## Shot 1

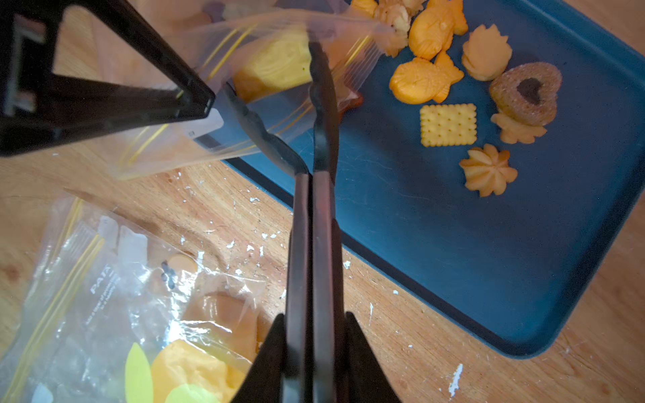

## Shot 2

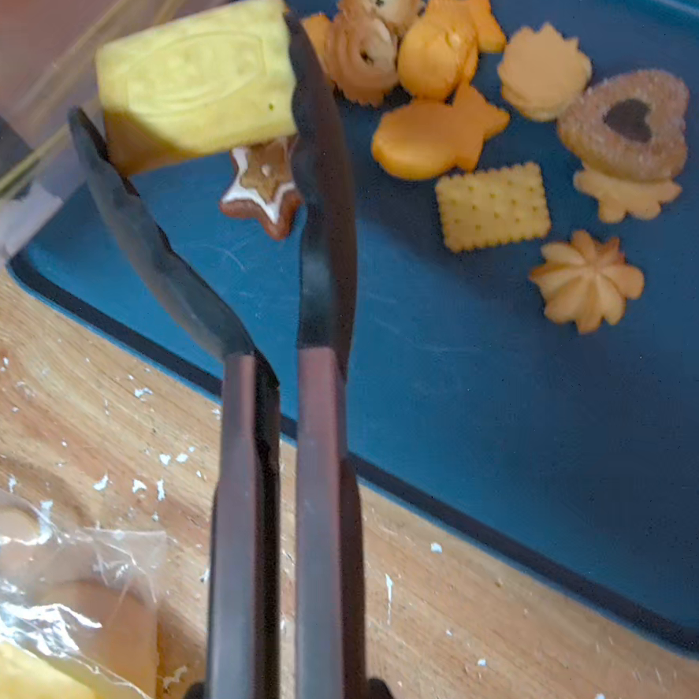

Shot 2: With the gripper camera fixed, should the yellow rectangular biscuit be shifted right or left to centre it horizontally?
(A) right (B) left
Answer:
A
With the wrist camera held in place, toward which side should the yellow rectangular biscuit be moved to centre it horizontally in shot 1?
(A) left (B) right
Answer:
A
